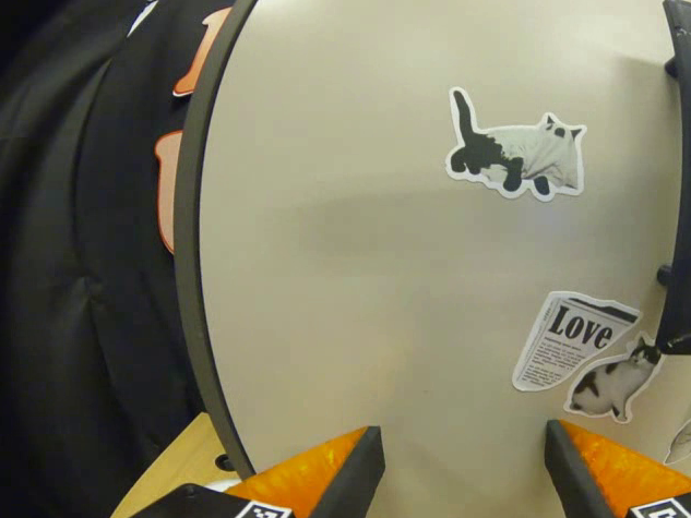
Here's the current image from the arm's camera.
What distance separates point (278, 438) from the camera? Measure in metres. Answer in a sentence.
The estimated depth of point (278, 438) from the camera is 0.164 m.

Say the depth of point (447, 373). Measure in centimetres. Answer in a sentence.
The camera sees point (447, 373) at a depth of 12.7 cm.

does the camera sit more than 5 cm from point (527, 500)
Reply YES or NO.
YES

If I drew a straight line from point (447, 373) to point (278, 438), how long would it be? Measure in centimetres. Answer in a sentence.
Point (447, 373) and point (278, 438) are 10.4 cm apart.

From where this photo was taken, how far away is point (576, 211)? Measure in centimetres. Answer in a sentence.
The depth of point (576, 211) is 10.1 cm.

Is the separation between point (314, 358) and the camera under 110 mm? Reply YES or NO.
NO

